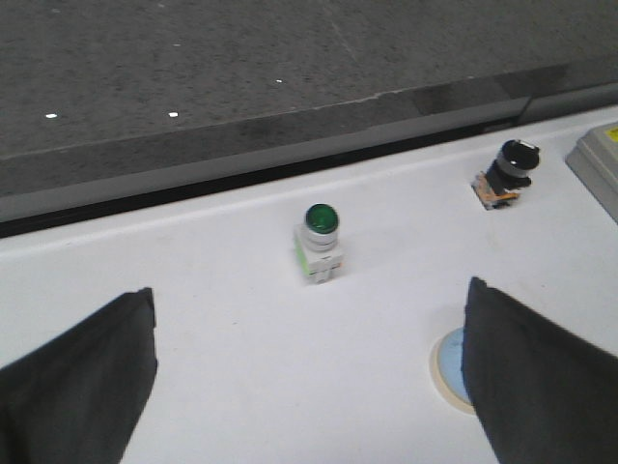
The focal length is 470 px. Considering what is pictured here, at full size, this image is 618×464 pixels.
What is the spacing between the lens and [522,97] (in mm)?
484

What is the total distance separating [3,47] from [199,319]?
264mm

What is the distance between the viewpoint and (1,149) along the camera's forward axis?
319 millimetres

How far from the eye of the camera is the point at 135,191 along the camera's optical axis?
0.415 m

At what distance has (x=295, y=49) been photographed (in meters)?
0.423

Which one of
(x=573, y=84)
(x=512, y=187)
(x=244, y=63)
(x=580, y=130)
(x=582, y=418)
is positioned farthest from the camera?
(x=580, y=130)

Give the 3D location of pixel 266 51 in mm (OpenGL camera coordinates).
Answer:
(-38, 139, -416)

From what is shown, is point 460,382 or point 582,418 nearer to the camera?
point 582,418

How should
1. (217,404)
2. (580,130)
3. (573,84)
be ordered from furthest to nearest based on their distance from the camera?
1. (580,130)
2. (573,84)
3. (217,404)

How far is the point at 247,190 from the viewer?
0.446 meters

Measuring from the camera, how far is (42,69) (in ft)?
1.206

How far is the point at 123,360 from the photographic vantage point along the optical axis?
0.094 m

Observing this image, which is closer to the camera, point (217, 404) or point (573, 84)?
point (217, 404)

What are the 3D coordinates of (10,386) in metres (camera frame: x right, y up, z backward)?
(-0.041, -0.024, -0.065)

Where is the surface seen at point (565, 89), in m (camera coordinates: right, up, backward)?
(0.267, 0.127, -0.500)

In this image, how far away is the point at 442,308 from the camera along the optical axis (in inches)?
15.87

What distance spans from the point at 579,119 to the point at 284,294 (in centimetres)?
42.4

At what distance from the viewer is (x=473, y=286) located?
109mm

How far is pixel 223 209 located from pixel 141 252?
0.080m

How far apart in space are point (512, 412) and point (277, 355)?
0.290m

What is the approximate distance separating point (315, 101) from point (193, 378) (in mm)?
232

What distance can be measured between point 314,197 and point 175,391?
0.206 meters

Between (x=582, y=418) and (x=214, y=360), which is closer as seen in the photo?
(x=582, y=418)
